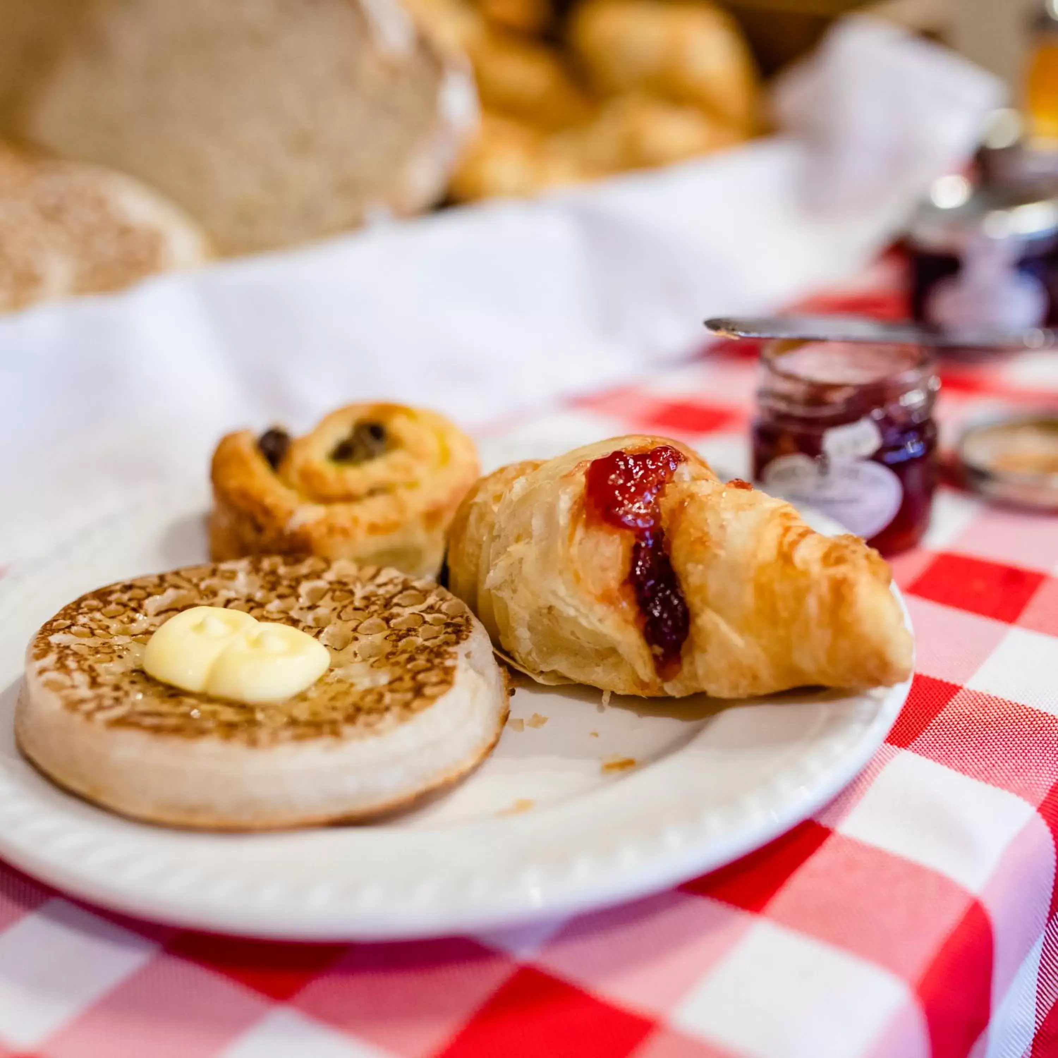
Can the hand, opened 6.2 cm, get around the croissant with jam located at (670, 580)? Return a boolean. true
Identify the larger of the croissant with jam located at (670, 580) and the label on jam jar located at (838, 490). croissant with jam
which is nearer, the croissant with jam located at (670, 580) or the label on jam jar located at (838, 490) croissant with jam
